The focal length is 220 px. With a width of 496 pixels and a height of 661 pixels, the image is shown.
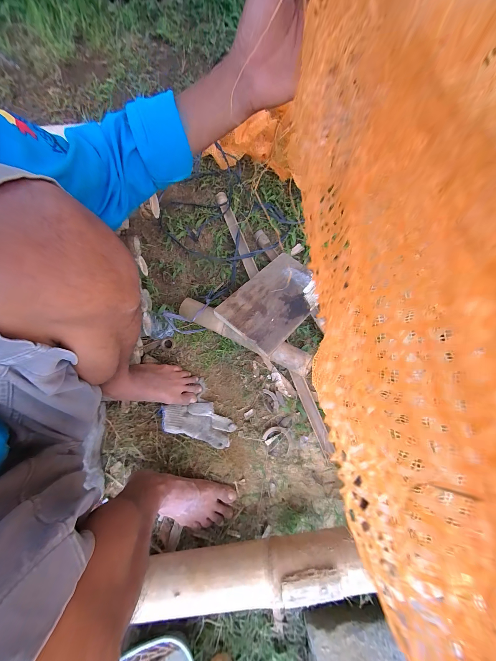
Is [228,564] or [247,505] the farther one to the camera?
[247,505]

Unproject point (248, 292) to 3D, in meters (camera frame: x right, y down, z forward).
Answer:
(0.002, -0.102, 0.584)

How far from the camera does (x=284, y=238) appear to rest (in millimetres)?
717

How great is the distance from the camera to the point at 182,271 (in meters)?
0.683

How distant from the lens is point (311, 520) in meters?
0.517

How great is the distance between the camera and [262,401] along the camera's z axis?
0.598m

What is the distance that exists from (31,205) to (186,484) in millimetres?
539

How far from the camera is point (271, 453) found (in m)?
0.559

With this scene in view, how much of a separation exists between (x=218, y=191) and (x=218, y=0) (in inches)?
39.73

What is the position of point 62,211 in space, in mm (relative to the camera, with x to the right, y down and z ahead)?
(-114, -73, 134)

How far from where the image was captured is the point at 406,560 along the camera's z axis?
1.312 ft

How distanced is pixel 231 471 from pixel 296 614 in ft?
1.057

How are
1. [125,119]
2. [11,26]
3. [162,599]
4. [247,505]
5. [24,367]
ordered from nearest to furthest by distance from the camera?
[24,367] < [125,119] < [162,599] < [247,505] < [11,26]

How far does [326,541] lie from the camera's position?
414 mm

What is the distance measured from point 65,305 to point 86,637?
19.4cm

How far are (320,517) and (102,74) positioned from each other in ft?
5.221

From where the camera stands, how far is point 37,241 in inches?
4.75

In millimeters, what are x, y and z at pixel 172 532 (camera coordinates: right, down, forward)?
(-176, 470, 507)

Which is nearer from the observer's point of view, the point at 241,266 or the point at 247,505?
the point at 247,505

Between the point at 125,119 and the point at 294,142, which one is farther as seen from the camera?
the point at 294,142

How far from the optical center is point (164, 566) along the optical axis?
1.422 ft

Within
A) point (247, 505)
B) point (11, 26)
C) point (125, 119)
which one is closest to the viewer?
point (125, 119)

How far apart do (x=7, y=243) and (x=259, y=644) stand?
2.626ft
